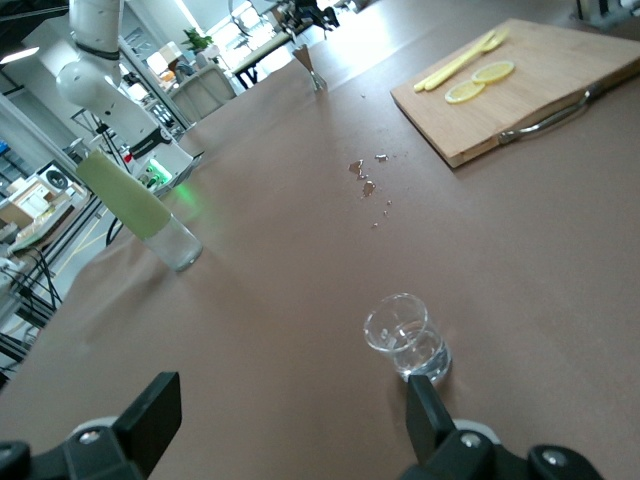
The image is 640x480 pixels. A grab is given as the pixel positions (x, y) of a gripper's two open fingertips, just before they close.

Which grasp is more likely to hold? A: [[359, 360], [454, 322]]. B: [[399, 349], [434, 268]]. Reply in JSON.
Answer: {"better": "A", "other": "slips"}

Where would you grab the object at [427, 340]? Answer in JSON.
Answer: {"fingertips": [[371, 368], [447, 318]]}

